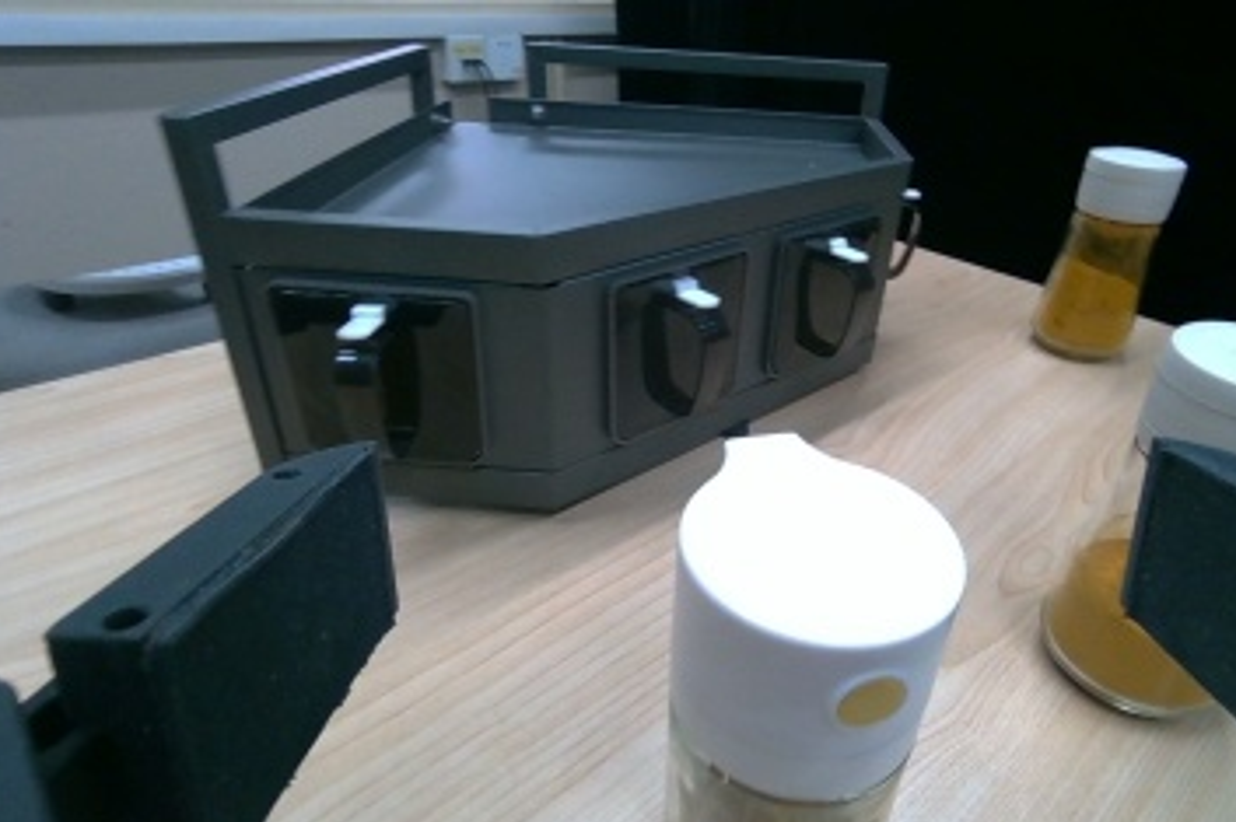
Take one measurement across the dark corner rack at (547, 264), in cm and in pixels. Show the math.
True span ≈ 39.2 cm
Edges: (228, 347), (909, 157)
Apparent span = √((909 - 228)² + (347 - 157)²) = 707 px
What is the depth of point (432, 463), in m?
0.387
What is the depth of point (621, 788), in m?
0.276
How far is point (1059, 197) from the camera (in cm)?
100.6
